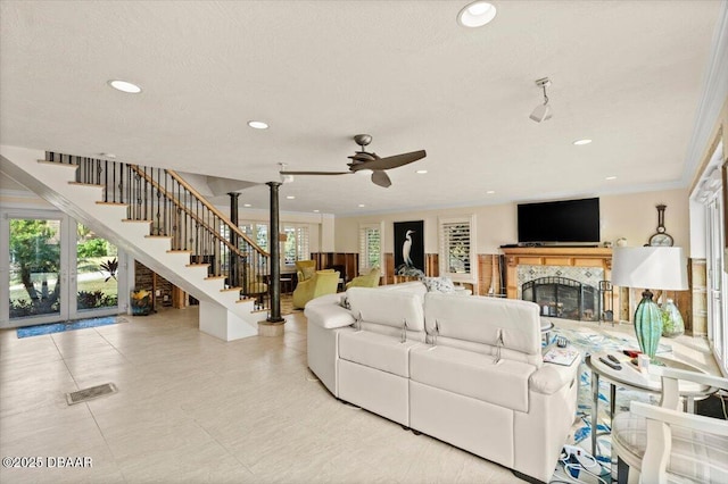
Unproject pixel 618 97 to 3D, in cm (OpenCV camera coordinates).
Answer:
(182, -104, 237)

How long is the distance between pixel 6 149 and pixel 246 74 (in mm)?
3206

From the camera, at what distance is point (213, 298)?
5.10m

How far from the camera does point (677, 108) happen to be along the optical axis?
8.45ft

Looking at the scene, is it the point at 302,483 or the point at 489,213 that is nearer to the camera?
the point at 302,483

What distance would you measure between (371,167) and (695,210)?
5578mm

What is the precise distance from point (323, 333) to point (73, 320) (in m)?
6.22

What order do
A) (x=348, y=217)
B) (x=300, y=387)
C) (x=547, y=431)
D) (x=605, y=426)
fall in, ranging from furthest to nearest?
(x=348, y=217), (x=300, y=387), (x=605, y=426), (x=547, y=431)

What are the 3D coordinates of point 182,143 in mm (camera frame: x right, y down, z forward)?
(-1866, -1012, 3412)

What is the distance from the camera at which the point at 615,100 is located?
2.43m

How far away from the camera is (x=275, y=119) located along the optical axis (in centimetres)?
279

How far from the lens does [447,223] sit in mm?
8562

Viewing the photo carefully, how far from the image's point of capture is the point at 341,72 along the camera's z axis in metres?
2.03

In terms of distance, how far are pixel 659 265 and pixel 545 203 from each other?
5.00 metres

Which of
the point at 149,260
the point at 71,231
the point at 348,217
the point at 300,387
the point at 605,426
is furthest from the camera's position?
the point at 348,217

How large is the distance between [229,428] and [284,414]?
1.52 ft

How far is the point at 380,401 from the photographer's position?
2.82m

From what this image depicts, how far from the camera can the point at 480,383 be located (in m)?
2.24

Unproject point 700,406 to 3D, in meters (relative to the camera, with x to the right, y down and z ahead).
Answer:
(2.78, 1.36, 2.74)

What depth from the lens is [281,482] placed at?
6.91 ft

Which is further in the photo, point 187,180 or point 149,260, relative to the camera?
point 187,180

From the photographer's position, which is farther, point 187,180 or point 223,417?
point 187,180

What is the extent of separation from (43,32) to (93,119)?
4.28 feet
